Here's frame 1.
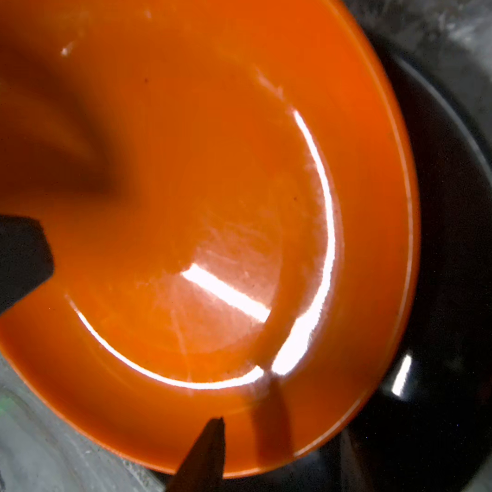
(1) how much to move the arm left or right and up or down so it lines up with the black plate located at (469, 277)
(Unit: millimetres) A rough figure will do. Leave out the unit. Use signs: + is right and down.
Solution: (+52, -46)
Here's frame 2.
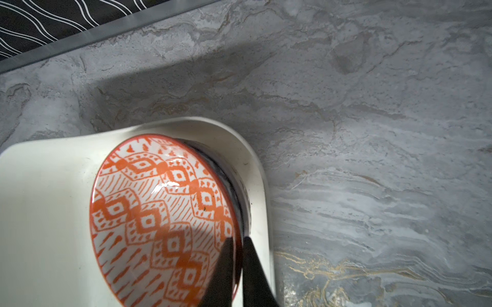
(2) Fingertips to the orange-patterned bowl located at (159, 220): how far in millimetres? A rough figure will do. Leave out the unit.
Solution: 91
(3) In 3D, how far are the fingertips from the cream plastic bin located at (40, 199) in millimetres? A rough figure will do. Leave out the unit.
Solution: 230
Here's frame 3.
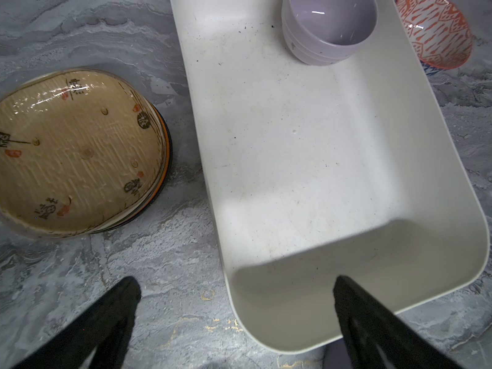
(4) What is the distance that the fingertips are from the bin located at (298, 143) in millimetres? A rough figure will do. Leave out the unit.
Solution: 211
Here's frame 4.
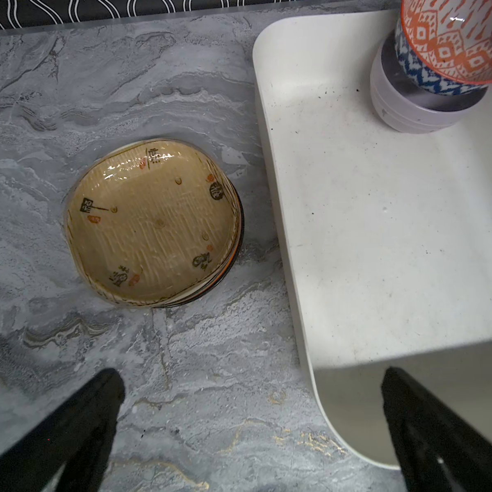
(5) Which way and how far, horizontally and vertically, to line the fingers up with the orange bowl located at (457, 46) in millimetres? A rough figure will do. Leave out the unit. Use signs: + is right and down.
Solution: (+199, -117)
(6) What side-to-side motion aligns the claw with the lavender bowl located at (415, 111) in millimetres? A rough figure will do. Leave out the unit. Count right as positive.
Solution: +160
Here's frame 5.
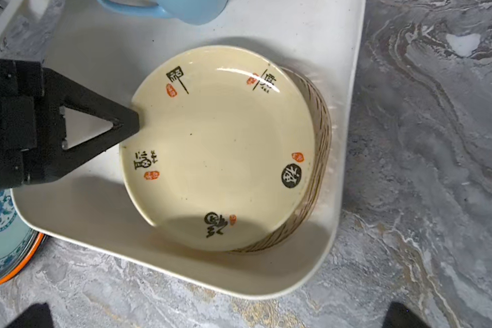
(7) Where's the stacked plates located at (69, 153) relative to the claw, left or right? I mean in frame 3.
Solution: left
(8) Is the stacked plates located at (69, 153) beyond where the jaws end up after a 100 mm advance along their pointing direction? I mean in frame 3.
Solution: Yes.
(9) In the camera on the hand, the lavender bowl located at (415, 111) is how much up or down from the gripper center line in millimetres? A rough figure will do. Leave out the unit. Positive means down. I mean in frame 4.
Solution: -65
